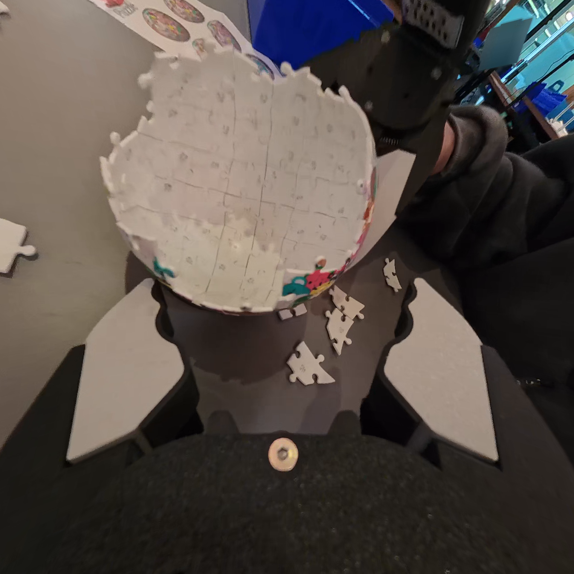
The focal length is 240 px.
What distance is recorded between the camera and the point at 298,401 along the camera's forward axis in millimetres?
174

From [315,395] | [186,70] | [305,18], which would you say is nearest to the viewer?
[186,70]

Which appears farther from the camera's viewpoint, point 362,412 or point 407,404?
point 362,412

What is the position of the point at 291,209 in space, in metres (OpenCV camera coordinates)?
(0.003, -0.047, 0.146)

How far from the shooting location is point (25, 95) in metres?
0.158

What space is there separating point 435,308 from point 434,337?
1.8cm

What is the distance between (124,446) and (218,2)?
528 mm

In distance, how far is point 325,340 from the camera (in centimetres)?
20.8

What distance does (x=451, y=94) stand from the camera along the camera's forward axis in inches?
5.97

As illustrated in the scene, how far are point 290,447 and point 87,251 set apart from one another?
0.160 m

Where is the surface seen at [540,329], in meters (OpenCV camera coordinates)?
(0.277, 0.047, 0.263)

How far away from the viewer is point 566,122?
1.625 meters

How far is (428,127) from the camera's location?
156 millimetres

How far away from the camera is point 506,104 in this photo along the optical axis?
2.171 m

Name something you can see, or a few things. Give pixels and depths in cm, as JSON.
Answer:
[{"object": "blue box", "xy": [310, 28], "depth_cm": 32.2}, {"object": "half-built puzzle ball", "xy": [242, 186], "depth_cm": 14.8}, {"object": "printed picture sheet", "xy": [186, 28], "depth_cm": 27.6}]

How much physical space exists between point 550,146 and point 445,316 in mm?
386

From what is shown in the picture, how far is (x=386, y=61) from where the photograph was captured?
0.155m

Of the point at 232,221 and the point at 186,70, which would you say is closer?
the point at 186,70
